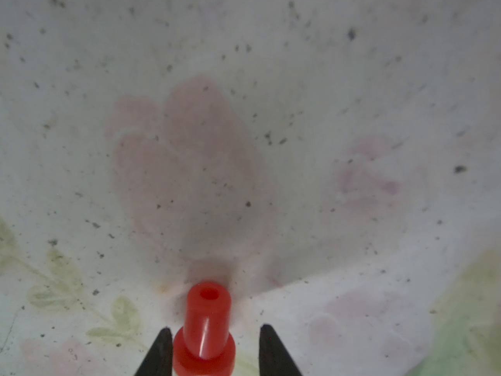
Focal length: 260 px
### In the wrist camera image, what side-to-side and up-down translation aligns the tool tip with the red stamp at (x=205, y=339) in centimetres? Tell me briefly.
Move the gripper 0.4 centimetres to the left and 0.0 centimetres up.

